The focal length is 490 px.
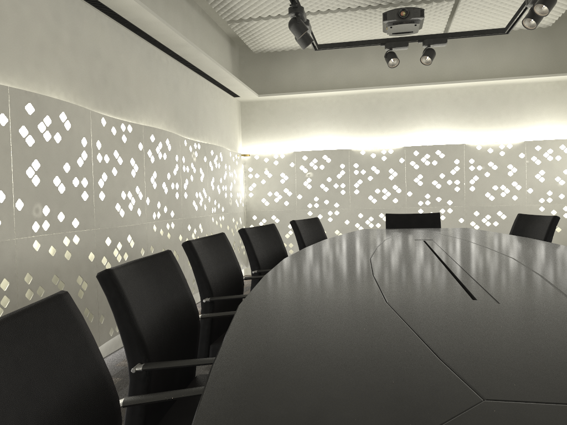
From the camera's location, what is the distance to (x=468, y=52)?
205 inches

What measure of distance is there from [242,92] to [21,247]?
11.2ft

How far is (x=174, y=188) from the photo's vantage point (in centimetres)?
374

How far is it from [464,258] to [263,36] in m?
3.65

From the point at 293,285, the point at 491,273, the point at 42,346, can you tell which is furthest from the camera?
the point at 491,273

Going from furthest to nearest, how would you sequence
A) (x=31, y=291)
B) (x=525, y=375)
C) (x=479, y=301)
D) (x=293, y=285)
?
1. (x=31, y=291)
2. (x=293, y=285)
3. (x=479, y=301)
4. (x=525, y=375)

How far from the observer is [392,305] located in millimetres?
1113

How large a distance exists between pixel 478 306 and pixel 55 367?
0.84 m

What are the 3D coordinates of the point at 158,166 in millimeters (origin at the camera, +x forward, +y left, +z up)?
(3461, 880, 326)

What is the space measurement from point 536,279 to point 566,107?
4440 millimetres

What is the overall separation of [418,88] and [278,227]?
213cm

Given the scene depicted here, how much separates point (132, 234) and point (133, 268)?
1876 millimetres

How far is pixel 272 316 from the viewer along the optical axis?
104 centimetres

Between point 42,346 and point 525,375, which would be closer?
point 525,375

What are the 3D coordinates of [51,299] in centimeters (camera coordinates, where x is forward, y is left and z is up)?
(80, 38, -14)

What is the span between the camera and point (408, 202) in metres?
5.25

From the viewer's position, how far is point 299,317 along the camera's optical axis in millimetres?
1018

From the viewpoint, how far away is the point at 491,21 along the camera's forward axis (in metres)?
4.58

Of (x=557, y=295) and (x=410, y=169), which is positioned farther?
(x=410, y=169)

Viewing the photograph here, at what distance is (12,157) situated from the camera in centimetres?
210

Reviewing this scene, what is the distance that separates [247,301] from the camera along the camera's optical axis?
1.19 m

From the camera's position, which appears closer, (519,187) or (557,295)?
(557,295)

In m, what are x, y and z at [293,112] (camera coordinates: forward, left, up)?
(5.60, -0.12, 1.15)
